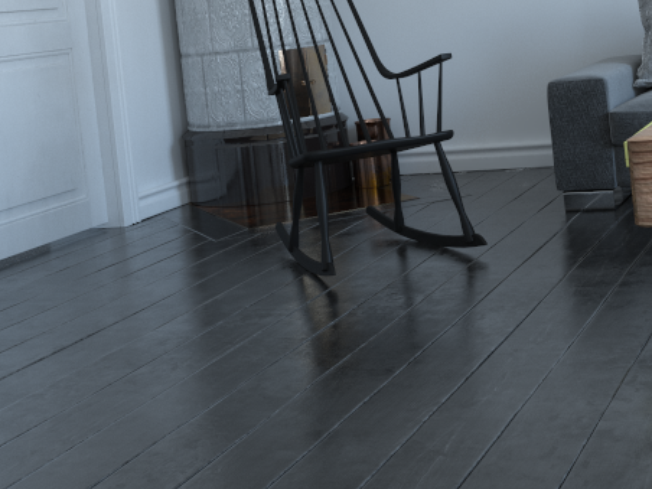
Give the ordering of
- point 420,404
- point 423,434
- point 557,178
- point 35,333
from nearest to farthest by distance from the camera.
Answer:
point 423,434 < point 420,404 < point 35,333 < point 557,178

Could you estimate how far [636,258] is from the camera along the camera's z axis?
3.74m

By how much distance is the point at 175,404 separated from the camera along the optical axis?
293 centimetres

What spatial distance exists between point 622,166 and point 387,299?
4.24 ft

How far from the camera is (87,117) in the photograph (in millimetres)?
5383

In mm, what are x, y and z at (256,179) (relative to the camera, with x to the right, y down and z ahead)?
(-305, -286, 5637)

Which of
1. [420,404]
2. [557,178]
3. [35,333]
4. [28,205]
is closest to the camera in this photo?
[420,404]

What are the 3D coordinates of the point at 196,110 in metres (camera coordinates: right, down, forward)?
(-0.58, -0.60, 5.75)

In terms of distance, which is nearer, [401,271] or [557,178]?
[401,271]

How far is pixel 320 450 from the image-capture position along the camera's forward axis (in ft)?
8.25

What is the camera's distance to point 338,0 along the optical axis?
604cm

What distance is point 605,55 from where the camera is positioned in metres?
5.57

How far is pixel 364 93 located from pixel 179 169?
0.94m

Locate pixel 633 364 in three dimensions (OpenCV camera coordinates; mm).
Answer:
(660, 255, 2766)

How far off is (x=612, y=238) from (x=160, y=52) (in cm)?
255

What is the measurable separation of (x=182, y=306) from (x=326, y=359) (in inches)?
34.2

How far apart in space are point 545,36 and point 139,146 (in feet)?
6.16

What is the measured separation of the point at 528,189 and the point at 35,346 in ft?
7.67

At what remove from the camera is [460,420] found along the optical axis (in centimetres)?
258

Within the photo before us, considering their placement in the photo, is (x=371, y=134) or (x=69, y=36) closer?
(x=69, y=36)

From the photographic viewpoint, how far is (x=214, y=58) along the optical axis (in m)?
5.61

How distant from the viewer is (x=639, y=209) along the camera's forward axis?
89cm

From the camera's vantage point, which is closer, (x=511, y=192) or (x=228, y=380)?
(x=228, y=380)
